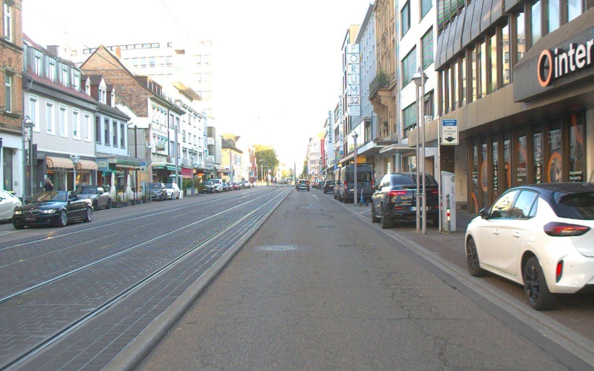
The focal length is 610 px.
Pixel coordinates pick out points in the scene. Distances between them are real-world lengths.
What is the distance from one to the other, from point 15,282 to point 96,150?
41322mm

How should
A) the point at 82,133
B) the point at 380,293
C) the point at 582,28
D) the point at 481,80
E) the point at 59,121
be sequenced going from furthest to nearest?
the point at 82,133
the point at 59,121
the point at 481,80
the point at 582,28
the point at 380,293

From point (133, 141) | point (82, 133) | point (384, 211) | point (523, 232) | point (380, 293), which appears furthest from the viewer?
point (133, 141)

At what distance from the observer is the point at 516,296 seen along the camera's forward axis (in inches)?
315

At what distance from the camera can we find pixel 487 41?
72.9 ft

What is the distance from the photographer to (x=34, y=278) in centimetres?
942

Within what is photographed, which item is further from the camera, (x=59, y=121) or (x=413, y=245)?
(x=59, y=121)

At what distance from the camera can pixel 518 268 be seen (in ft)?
25.7

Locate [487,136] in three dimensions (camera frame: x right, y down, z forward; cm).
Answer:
(700, -171, 2222)

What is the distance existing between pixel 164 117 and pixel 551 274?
6904cm

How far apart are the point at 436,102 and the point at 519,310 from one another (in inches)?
969

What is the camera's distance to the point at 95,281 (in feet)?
30.0

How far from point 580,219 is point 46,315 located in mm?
6095

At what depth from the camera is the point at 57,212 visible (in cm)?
2202

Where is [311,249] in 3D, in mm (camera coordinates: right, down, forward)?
(329, 1375, 13635)

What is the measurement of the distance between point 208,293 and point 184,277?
3.91ft

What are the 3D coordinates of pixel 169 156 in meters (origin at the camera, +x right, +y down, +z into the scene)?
(-15.43, -3.37, 74.23)

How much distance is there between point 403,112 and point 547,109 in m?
26.9

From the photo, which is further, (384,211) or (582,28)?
(384,211)

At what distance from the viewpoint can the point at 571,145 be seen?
18.4 metres

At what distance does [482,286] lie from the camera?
8984 millimetres

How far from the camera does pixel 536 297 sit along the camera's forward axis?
290 inches

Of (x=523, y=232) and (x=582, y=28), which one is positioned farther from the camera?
(x=582, y=28)
